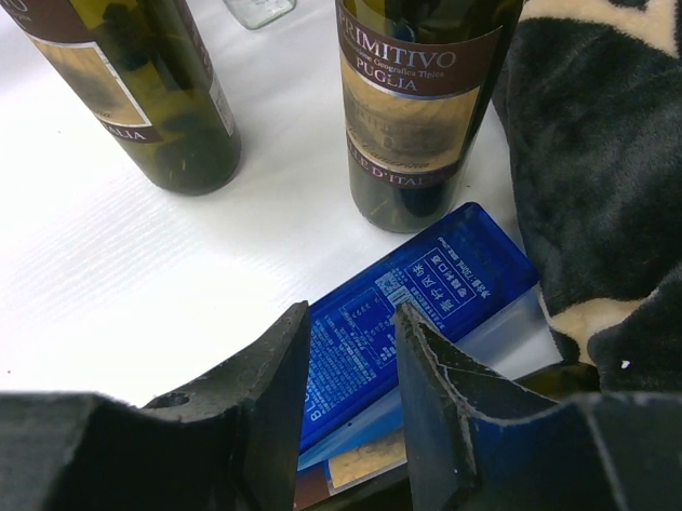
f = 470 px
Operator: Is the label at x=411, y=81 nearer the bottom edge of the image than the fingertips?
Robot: No
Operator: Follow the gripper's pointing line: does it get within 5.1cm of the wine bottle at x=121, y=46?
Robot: No
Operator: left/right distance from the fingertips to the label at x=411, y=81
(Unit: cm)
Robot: Right: 2.3cm
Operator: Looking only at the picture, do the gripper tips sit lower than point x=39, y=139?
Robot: Yes
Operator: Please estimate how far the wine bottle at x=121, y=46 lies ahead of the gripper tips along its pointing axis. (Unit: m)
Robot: About 0.128m
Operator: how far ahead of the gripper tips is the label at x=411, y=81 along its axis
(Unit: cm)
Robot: About 8.7cm
